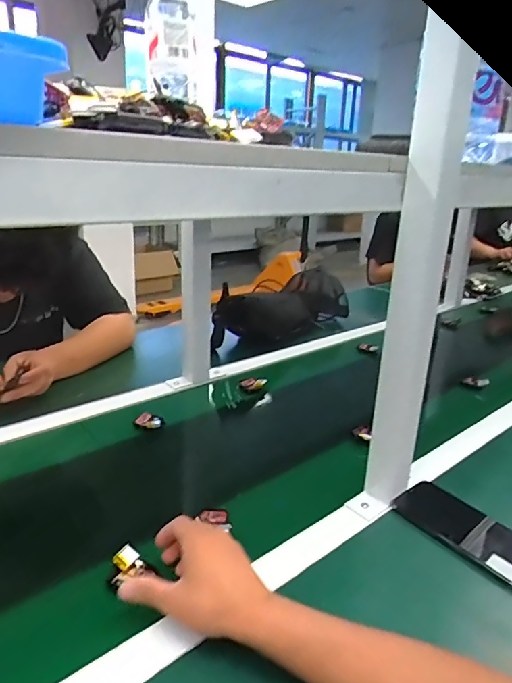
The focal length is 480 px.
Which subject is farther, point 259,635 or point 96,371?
point 96,371

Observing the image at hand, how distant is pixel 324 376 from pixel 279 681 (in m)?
0.722

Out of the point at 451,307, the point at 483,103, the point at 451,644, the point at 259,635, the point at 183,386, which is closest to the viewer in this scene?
the point at 259,635

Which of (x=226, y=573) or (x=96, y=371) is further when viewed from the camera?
(x=96, y=371)

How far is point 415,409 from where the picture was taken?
1.895 ft

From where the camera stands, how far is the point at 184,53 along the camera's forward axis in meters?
0.592

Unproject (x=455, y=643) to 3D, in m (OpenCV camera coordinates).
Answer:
(0.183, 0.275, 0.452)

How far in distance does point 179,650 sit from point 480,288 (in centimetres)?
138.7

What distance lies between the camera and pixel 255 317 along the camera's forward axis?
1.057 meters

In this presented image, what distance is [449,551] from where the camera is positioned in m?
0.536

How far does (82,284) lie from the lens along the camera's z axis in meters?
1.004

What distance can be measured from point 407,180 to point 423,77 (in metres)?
0.097

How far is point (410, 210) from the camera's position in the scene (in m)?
0.492

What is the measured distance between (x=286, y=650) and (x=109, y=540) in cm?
71.6

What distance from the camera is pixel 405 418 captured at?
1.946 feet

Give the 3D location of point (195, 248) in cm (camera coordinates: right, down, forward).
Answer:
(-10.3, -15.9, 81.9)

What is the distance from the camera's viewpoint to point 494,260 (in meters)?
1.730

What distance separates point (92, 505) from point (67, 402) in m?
0.270

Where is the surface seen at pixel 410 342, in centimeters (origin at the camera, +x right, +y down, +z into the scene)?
(17.5, 0.0, 54.6)

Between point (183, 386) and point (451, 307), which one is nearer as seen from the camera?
point (183, 386)

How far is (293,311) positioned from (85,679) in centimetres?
84.6

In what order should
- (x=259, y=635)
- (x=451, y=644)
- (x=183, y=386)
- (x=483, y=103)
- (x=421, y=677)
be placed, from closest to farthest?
(x=421, y=677), (x=259, y=635), (x=451, y=644), (x=483, y=103), (x=183, y=386)

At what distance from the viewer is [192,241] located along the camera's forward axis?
81.3 centimetres
